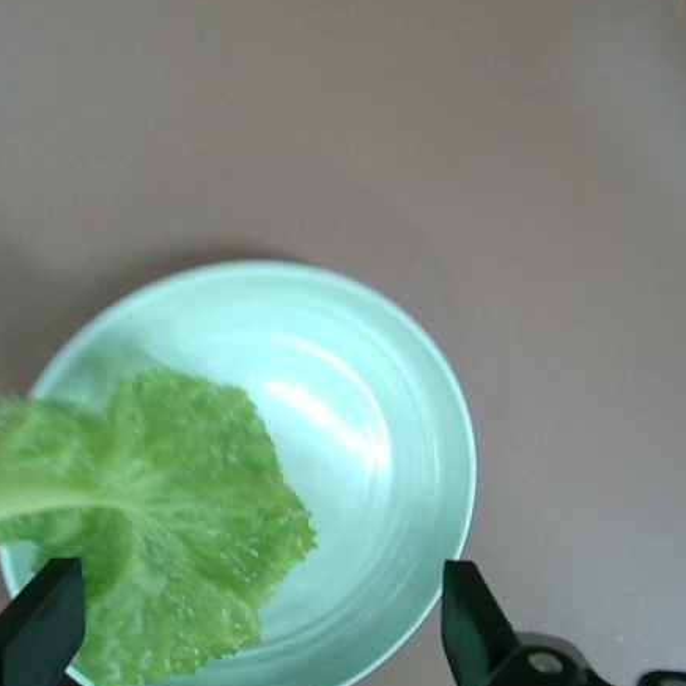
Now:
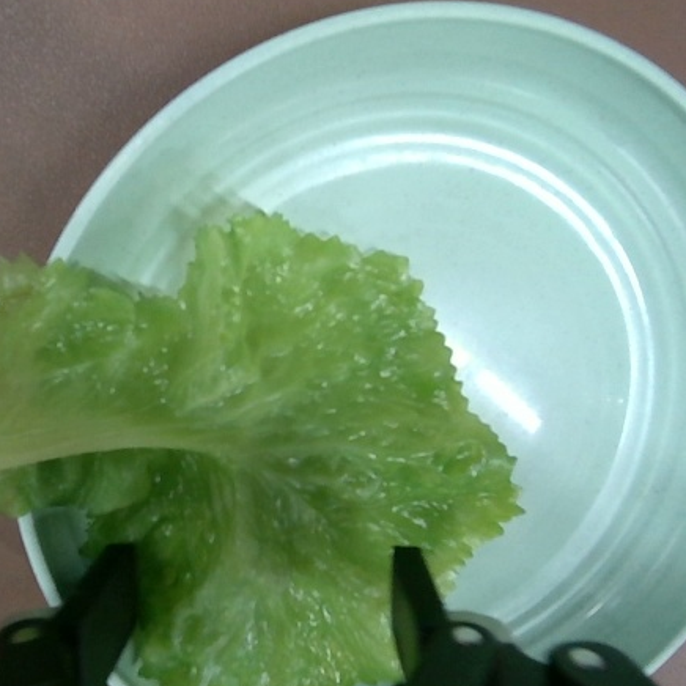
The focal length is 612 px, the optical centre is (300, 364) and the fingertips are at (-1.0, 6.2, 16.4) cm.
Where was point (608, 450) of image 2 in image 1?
[374, 504]
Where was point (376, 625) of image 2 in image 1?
[219, 616]
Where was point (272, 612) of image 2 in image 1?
[154, 609]
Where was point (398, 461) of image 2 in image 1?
[235, 514]
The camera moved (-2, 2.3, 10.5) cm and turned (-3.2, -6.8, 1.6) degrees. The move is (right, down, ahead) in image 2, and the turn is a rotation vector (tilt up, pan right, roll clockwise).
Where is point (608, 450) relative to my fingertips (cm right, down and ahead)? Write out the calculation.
Same point in image 1: (374, 504)
Lens distortion: small
With the camera's turn undone = (374, 504) rotated by (3.2, 6.8, -1.6) degrees = (451, 468)
Parallax in x = 451 − 608 = -157 px
Pixels from centre = 451 − 300 = 151 px
Depth = (focal length × move right − pixels from centre × move ahead) ÷ parallax = (612 × (-2) − 151 × 10.5) ÷ (-157) = (-1224 − 1585.5) ÷ (-157) = -2809.5 ÷ (-157) = 17.9 cm
Right of the camera = (x − centre x) × depth ÷ focal length = (608 − 300) × 17.9 ÷ 612 = 9.0 cm
Down from the camera = (y − centre y) × depth ÷ focal length = (450 − 364) × 17.9 ÷ 612 = 2.5 cm
From the fingertips = (right, down, depth) − fingertips = (9.0, 2.5, 17.9) − (-1.0, 6.2, 16.4) = (10.0, -3.7, 1.5) cm
Is that point where the fingertips would close? no
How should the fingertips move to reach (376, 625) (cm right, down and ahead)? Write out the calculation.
Same point in image 1: (219, 616)
Lens distortion: small
With the camera's turn undone = (219, 616) rotated by (3.2, 6.8, -1.6) degrees = (299, 576)
Parallax in x = 299 − 376 = -77 px
Pixels from centre = 299 − 300 = -1 px
Depth = (focal length × move right − pixels from centre × move ahead) ÷ parallax = (612 × (-2) − (-1) × 10.5) ÷ (-77) = (-1224 − (-10.5)) ÷ (-77) = -1213.5 ÷ (-77) = 15.8 cm
Right of the camera = (x − centre x) × depth ÷ focal length = (376 − 300) × 15.8 ÷ 612 = 2.0 cm
Down from the camera = (y − centre y) × depth ÷ focal length = (625 − 364) × 15.8 ÷ 612 = 6.7 cm
From the fingertips = (right, down, depth) − fingertips = (2.0, 6.7, 15.8) − (-1.0, 6.2, 16.4) = (3.0, 0.5, -0.6) cm
Is that point where the fingertips would close? maybe
